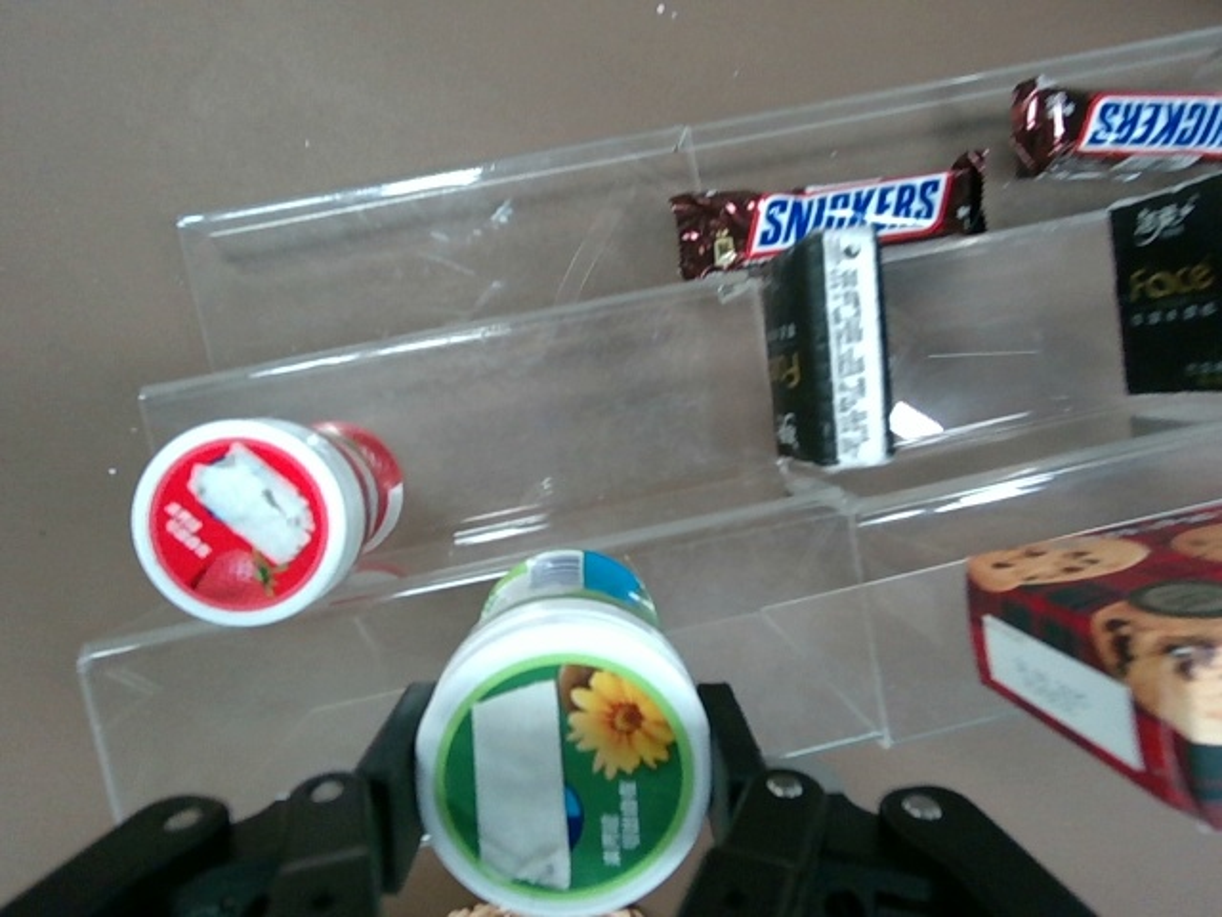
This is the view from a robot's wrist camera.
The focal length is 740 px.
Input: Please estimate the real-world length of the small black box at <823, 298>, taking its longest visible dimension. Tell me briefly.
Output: Roughly 7 centimetres at its longest.
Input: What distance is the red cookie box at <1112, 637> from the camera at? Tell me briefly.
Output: Roughly 16 centimetres.
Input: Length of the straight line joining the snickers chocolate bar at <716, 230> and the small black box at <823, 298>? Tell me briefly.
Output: About 11 centimetres.
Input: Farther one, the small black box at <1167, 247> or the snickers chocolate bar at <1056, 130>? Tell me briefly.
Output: It would be the snickers chocolate bar.
